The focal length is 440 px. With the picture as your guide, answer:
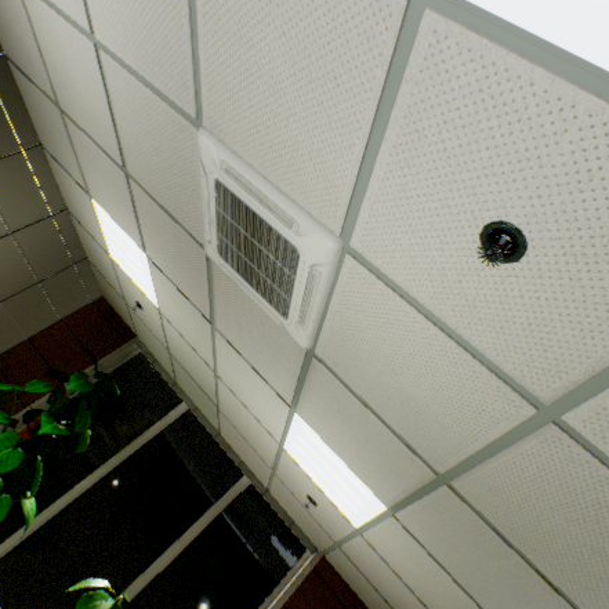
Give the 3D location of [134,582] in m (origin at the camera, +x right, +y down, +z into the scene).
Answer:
(-1.97, 3.20, 5.48)

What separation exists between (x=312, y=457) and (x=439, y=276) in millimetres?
2708

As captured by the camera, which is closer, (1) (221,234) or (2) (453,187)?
(2) (453,187)

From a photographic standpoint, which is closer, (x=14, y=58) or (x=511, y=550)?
(x=511, y=550)

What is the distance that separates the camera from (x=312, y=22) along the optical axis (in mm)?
1350

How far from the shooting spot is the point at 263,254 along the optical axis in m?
2.36

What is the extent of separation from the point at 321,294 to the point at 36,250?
16.5ft

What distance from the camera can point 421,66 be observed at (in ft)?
3.86

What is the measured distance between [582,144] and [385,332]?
1.18 meters

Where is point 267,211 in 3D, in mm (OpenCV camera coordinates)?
(-178, -449, 2083)

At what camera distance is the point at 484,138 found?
1169 mm

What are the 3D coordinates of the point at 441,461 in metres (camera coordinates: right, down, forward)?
(0.70, 0.80, 2.33)

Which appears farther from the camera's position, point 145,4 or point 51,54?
point 51,54

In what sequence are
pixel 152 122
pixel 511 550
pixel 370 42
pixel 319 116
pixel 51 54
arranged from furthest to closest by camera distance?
pixel 51 54
pixel 152 122
pixel 511 550
pixel 319 116
pixel 370 42

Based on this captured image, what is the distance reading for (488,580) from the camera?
2.72m

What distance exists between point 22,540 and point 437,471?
216 inches

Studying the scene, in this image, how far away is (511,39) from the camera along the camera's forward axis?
992 millimetres

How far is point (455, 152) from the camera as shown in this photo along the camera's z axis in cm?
126

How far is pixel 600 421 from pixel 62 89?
3.98 meters

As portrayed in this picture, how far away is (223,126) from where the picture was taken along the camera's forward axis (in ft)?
6.72

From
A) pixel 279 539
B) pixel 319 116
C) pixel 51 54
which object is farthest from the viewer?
pixel 279 539

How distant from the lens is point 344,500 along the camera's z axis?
12.8ft

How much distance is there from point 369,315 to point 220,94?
1.21 metres
